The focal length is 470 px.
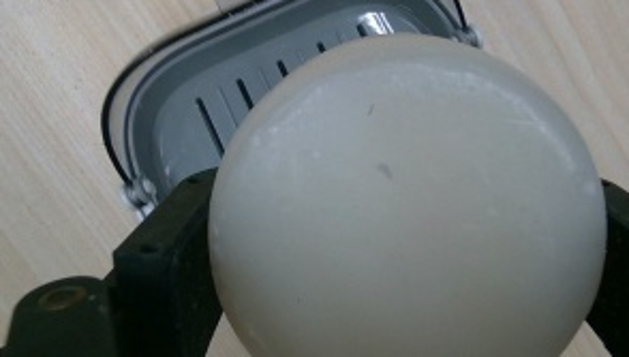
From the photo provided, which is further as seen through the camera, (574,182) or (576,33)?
(576,33)

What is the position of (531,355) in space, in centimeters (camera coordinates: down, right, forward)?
(2.8, 3.5, 7.2)

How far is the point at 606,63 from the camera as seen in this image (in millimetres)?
205

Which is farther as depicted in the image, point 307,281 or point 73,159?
point 73,159

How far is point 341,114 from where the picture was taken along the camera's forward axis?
67 millimetres

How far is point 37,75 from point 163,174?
2.88 inches

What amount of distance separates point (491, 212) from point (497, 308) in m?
0.016

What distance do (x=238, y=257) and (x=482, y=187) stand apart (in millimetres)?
39

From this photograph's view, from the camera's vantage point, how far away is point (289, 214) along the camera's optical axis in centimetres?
7.0

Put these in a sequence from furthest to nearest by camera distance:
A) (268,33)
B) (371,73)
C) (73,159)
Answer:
(73,159) > (268,33) > (371,73)

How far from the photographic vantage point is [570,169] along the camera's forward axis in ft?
0.217

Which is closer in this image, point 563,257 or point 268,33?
point 563,257

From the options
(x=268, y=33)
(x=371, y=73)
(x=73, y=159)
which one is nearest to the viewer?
(x=371, y=73)

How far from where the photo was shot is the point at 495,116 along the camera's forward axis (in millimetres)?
65

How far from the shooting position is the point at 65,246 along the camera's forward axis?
206 mm

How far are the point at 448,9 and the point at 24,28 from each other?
0.168 m

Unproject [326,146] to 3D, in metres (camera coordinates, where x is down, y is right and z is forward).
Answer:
(-0.005, 0.002, 0.068)

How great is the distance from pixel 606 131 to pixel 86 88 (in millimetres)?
232

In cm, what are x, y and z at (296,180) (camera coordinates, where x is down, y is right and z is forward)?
(0.0, -0.3, 6.9)

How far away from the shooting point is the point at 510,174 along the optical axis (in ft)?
0.216

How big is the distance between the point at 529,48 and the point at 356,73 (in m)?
0.170

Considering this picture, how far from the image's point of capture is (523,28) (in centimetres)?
20.2

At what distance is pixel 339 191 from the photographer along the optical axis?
6.8 cm
